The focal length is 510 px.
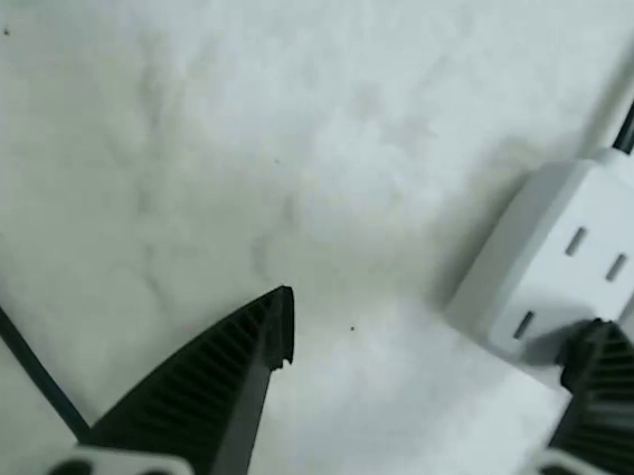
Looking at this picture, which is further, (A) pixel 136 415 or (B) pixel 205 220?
(B) pixel 205 220

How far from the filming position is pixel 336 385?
5.46 inches

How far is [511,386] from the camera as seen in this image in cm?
13.9

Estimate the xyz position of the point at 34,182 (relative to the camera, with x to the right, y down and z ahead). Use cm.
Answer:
(-7.5, -1.4, 13.3)

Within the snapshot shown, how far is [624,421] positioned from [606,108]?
0.081 metres

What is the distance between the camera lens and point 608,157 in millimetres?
129

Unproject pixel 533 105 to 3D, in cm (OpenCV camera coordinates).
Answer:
(5.5, -3.3, 13.0)

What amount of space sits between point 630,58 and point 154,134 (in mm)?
122

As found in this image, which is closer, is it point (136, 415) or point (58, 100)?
point (136, 415)

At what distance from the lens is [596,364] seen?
99mm

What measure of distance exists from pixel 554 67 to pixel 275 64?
0.230 ft

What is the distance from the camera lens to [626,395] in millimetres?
92

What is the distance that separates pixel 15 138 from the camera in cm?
13.2

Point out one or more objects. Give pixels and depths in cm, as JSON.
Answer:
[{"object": "white outlet socket", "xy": [560, 268], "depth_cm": 11.7}]

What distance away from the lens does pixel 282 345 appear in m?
0.119

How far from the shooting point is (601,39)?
0.421 feet

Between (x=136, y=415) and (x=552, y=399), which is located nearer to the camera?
(x=136, y=415)

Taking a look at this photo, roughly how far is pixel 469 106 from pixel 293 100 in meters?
0.045
